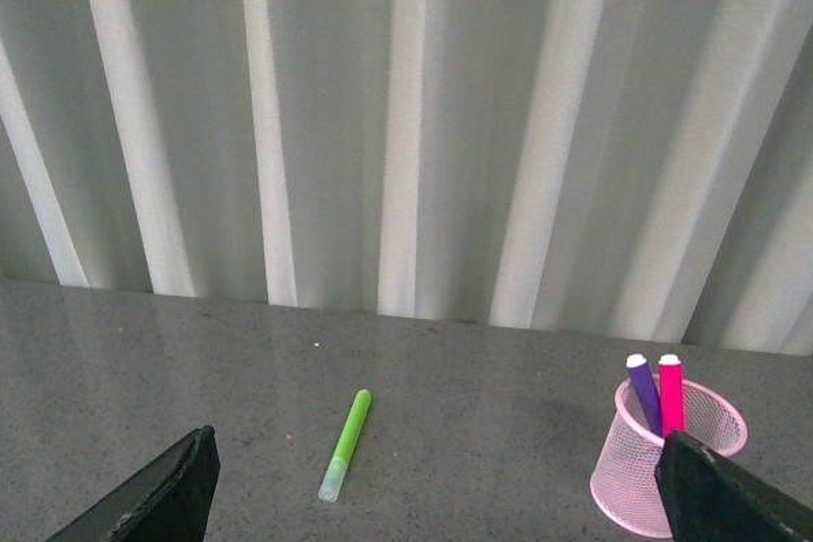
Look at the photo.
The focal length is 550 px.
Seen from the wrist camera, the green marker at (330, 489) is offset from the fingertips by 2 inches to the left.
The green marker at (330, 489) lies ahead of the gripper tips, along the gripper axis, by 10 inches.
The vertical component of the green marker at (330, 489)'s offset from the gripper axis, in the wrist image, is 10 inches down.
